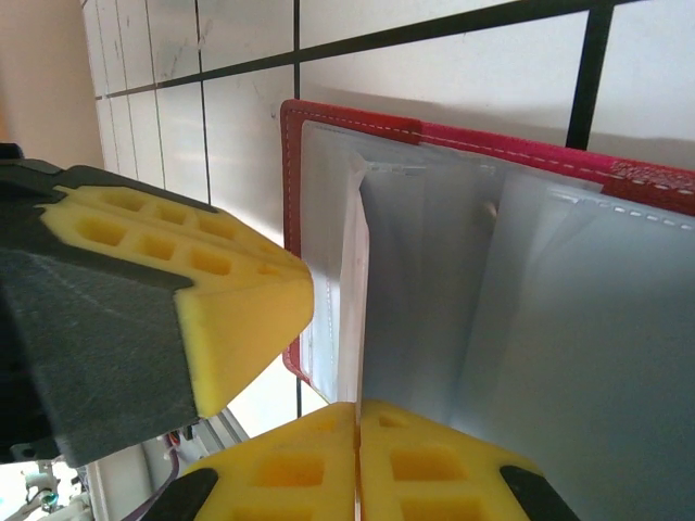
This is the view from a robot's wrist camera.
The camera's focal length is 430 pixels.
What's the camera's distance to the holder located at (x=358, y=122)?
4.7 in

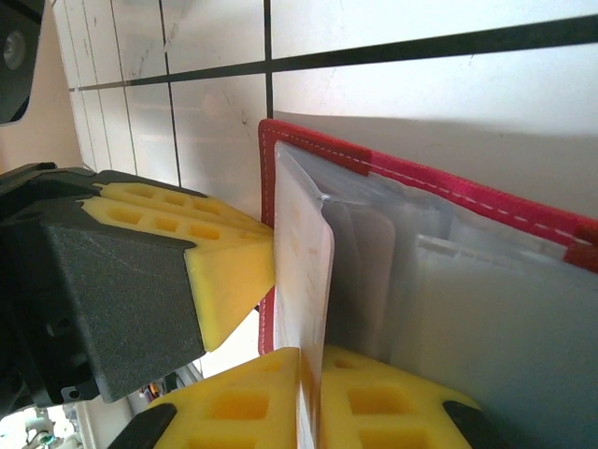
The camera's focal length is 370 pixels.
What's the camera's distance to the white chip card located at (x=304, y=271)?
3.4 in

